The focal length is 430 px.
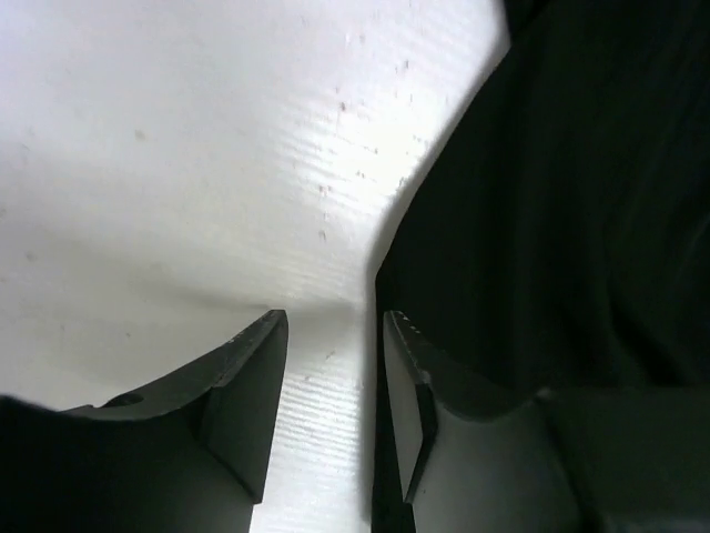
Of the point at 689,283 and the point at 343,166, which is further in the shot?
the point at 689,283

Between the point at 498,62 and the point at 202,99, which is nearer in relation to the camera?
the point at 202,99

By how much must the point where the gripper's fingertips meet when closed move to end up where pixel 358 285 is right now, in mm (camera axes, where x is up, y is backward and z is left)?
(11, -19, -9)

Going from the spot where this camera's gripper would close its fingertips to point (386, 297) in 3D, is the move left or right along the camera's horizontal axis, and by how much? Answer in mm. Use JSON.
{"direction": "right", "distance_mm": 20}

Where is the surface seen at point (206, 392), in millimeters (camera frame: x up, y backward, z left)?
(-22, -79, 26)

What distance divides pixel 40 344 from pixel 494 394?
0.465ft

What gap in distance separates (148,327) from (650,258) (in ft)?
0.733

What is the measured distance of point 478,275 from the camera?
0.591 ft

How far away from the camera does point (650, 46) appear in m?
0.185

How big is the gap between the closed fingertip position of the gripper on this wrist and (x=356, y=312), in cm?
2.2

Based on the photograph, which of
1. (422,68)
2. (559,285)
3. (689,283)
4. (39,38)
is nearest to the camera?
(39,38)

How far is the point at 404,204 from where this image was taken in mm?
168

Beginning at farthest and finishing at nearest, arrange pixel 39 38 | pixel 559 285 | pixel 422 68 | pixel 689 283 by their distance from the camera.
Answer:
pixel 689 283, pixel 559 285, pixel 422 68, pixel 39 38

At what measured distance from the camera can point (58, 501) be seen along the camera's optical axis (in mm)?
43

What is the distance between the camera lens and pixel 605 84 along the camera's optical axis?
183 mm

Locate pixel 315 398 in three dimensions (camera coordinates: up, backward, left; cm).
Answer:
(-5.0, -17.1, 1.2)

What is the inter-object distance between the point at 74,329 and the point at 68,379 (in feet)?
0.058

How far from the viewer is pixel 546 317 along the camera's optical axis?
0.631ft

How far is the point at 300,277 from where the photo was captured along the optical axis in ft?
0.528

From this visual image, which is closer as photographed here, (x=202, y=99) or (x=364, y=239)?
(x=202, y=99)

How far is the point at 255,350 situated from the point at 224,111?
0.082 meters

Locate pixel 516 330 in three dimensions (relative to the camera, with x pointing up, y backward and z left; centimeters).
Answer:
(-2.5, -18.9, -7.4)

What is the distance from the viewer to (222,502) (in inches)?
3.34

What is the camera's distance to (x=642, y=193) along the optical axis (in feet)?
0.650

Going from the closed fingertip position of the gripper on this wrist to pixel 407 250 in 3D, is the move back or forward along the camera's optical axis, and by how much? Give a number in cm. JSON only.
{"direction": "forward", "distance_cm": 2.1}

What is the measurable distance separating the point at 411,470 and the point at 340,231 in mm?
89

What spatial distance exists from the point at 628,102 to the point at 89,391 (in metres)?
0.244
